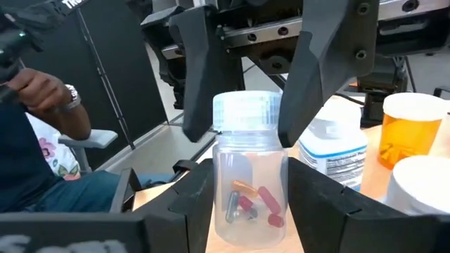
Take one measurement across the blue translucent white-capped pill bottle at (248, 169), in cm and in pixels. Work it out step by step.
Physical size ~ 2.9 cm
Edges: (214, 169), (287, 169)
Size in the image = 287 - 214 = 73 px
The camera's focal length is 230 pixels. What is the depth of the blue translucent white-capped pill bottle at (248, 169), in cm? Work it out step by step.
Distance from the camera = focal length * physical size / size in the image = 230 * 2.9 / 73 = 9.1 cm
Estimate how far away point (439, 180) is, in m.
0.104
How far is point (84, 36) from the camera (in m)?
1.799
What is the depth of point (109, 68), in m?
2.001
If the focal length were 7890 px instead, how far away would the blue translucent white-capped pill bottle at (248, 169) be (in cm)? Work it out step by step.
Distance from the camera = focal length * physical size / size in the image = 7890 * 2.9 / 73 = 313.4 cm
